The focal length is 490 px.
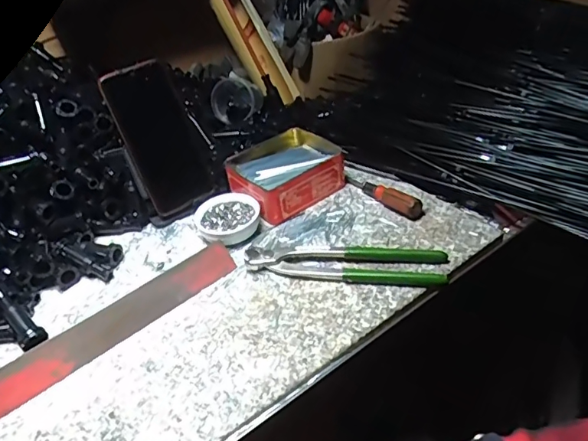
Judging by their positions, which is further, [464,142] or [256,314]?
[464,142]

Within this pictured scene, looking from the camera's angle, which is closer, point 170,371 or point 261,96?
point 170,371

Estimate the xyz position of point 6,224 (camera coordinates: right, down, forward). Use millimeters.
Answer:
(-310, 5, 532)

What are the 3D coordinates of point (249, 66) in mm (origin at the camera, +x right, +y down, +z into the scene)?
(-70, -244, 786)

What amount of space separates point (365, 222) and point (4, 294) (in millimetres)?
377

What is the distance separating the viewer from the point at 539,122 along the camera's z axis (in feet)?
1.922

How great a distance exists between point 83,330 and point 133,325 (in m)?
0.044

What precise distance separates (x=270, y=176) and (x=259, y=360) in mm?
254

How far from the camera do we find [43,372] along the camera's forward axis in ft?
1.420

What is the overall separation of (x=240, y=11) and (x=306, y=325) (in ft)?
1.755

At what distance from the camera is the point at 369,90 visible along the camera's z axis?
2.251ft

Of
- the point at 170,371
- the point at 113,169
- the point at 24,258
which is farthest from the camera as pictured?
the point at 113,169

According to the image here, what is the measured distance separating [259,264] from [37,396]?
227mm

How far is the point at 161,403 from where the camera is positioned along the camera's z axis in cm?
40.0

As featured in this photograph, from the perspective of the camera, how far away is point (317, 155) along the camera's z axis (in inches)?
25.06

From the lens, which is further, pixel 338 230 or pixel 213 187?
pixel 213 187

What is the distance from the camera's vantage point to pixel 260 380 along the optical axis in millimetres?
407

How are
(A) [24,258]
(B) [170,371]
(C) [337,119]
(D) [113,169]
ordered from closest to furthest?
1. (B) [170,371]
2. (A) [24,258]
3. (D) [113,169]
4. (C) [337,119]

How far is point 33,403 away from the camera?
1.356 ft

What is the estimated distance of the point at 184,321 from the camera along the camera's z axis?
1.546 ft

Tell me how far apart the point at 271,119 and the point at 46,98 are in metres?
0.304

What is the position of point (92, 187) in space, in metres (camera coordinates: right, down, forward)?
(-0.233, -0.038, 0.570)

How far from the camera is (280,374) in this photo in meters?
0.410
